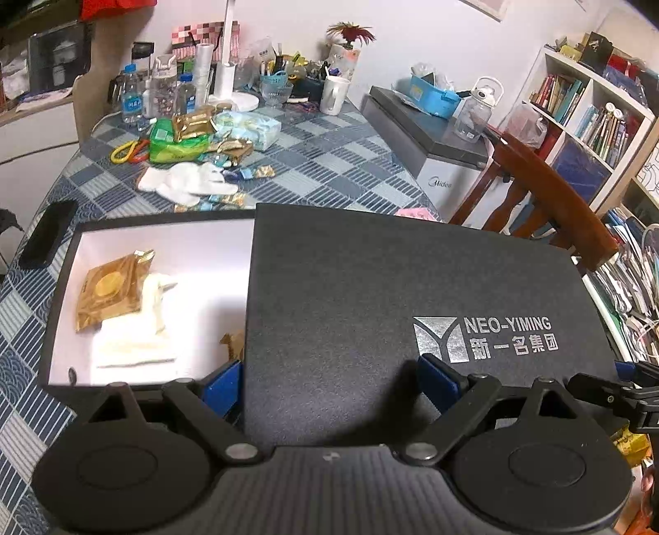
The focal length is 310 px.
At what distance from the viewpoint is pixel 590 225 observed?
1.682ft

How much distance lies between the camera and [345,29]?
2.618 feet

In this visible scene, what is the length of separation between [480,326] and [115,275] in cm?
35.2

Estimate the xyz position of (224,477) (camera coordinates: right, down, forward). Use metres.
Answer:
(-0.021, 0.037, 0.050)

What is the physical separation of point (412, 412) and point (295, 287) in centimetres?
8.9

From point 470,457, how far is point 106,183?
26.90 inches

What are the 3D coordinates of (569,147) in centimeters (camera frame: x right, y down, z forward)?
(116.1, -68.4, 103.7)

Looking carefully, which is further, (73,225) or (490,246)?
(73,225)

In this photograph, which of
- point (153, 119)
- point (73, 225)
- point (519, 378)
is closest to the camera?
point (519, 378)

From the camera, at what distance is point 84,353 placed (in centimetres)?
25.7

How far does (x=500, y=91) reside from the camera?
2.484ft

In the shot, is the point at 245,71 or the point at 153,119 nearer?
the point at 153,119

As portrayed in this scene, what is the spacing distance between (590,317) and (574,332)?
0.134 feet

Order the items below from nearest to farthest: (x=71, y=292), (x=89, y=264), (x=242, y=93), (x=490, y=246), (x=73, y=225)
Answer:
(x=490, y=246) < (x=71, y=292) < (x=89, y=264) < (x=73, y=225) < (x=242, y=93)

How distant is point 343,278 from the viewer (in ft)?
0.569

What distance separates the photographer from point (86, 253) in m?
0.284

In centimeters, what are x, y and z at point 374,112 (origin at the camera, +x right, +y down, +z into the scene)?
(17.8, -71.7, 109.8)

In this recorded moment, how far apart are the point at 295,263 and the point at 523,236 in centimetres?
78.1

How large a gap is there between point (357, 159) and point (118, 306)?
63.8 cm

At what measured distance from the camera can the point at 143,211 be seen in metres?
0.449

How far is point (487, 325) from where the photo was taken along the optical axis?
0.580 feet

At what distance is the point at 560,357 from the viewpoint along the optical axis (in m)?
0.175

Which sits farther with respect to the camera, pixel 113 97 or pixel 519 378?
pixel 113 97
